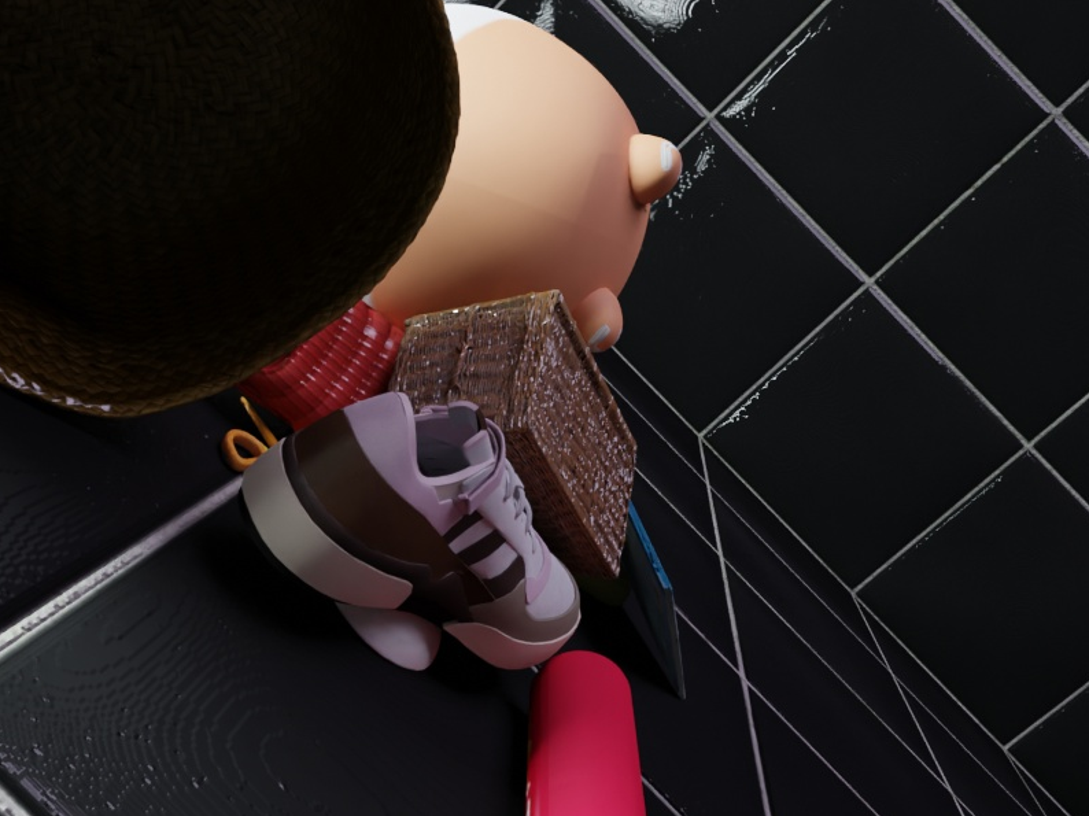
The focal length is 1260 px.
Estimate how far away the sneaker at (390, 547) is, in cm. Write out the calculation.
Opposite edges: (370, 397), (506, 668)
Actual size across the line of sight ≈ 17.9 cm
Size in pixels = sqrt((506 - 370)^2 + (668 - 397)^2) = 303 px
Distance from the camera = focal length * actual size / size in pixels = 1260 * 17.9 / 303 = 74.4 cm
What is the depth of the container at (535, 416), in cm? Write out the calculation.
Opposite edges: (406, 321), (624, 541)
Actual size across the line of sight ≈ 21.2 cm
Size in pixels = sqrt((624 - 406)^2 + (541 - 321)^2) = 310 px
Distance from the camera = focal length * actual size / size in pixels = 1260 * 21.2 / 310 = 86.2 cm
